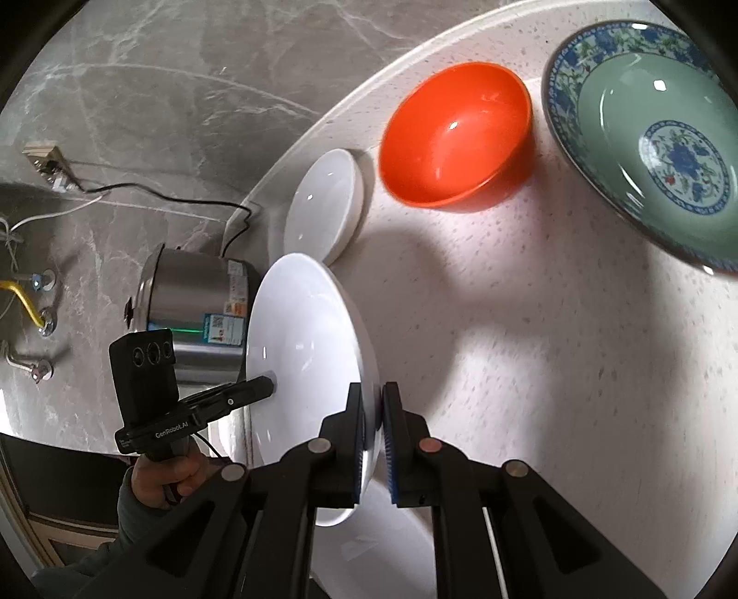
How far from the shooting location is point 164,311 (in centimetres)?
33.9

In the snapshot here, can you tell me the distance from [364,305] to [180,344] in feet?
1.012

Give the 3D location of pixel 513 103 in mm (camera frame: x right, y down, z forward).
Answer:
(103, -151, 137)

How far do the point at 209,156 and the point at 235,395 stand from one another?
1.196ft

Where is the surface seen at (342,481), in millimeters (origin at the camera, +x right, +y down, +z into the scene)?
(-8, 48, 70)

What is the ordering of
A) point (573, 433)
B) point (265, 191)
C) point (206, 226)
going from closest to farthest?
point (573, 433), point (265, 191), point (206, 226)

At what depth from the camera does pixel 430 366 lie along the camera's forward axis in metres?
0.199

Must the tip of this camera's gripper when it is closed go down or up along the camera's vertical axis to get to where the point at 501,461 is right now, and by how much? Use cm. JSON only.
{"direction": "down", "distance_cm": 5.6}

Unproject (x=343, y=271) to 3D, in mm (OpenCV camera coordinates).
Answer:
(-27, -47, 294)

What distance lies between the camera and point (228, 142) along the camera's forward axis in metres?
0.301

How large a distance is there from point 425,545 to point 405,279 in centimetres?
22.6

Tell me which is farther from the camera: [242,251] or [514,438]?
[242,251]

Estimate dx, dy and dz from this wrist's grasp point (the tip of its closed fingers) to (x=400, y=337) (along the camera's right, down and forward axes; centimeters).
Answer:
(2.4, -1.9, 9.6)

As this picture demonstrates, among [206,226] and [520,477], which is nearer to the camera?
[520,477]

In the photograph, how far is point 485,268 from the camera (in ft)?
0.566

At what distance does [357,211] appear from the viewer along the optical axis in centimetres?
27.8

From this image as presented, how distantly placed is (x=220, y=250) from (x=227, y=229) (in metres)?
0.056

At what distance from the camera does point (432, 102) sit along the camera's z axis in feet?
0.581

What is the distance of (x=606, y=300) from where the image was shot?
0.110 m

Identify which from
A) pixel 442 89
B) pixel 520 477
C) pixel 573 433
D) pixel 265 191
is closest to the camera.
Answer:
pixel 520 477

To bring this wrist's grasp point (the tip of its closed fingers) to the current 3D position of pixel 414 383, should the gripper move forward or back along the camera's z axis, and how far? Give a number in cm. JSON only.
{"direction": "forward", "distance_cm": 7.8}

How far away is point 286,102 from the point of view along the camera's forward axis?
23.4 cm

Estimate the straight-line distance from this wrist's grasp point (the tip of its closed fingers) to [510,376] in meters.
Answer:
0.087

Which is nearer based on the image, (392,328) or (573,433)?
(573,433)

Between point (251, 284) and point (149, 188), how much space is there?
1.079 ft

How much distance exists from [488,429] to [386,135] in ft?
0.750

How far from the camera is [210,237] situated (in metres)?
0.589
